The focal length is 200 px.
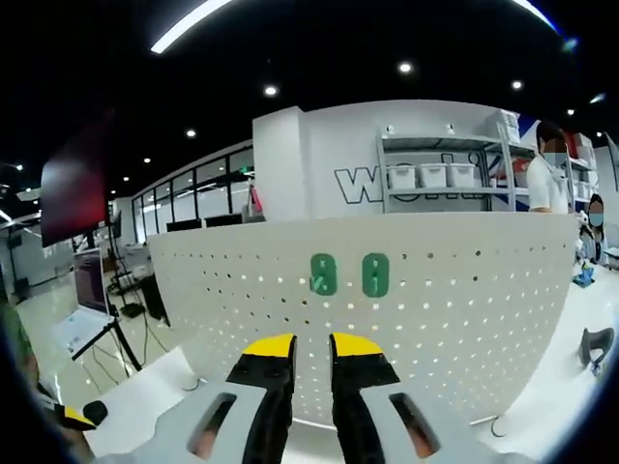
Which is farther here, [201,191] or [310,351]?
[201,191]

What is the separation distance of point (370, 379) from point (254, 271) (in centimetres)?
19.0

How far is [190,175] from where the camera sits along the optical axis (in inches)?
157.13

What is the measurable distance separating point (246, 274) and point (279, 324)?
74 millimetres

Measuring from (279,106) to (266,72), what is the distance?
785 mm

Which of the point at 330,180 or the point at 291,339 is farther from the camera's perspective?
the point at 330,180

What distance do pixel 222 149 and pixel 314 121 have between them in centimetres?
207.6

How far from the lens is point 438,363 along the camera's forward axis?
17.4 cm

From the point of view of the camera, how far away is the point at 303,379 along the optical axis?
0.796 ft

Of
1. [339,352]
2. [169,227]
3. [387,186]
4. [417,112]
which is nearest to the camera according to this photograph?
[339,352]

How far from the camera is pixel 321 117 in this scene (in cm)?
250.3

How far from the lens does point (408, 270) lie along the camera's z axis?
17.3cm

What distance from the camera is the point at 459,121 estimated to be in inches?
74.32

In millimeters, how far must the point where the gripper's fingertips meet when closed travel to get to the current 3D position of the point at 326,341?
109

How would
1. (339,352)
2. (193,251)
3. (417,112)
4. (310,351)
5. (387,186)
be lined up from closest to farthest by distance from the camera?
(339,352) → (310,351) → (193,251) → (387,186) → (417,112)

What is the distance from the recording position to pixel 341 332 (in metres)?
0.208

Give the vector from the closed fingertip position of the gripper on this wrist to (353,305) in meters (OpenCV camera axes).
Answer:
(0.030, 0.013, 0.070)

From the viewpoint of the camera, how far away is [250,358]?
7.1cm

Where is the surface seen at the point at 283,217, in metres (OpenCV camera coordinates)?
(-0.367, -0.266, 2.563)

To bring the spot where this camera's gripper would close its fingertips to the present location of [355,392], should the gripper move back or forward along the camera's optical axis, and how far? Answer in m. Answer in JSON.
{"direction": "back", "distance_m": 0.070}

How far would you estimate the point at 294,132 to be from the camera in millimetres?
2363

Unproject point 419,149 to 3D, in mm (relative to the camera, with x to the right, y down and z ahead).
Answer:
(1282, -1082, 2055)

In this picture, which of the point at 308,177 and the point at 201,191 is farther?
the point at 201,191

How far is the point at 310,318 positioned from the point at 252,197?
2551mm

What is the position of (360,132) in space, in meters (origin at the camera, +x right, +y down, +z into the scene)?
(0.619, -1.390, 2.370)

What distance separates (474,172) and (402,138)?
1.236 meters

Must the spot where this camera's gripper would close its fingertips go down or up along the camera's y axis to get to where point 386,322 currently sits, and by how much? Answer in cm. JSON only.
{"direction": "down", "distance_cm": 3.1}
